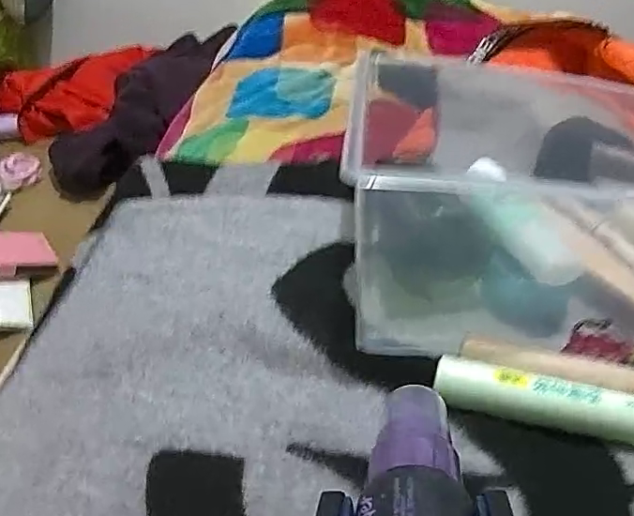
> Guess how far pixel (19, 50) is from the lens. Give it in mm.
1568 millimetres
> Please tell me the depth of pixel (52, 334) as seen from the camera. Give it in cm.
22.8 centimetres
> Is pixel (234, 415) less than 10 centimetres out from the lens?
no
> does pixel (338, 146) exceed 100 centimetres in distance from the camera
no
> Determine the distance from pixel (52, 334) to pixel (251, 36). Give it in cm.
69.7 centimetres
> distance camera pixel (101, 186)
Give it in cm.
87.1 centimetres
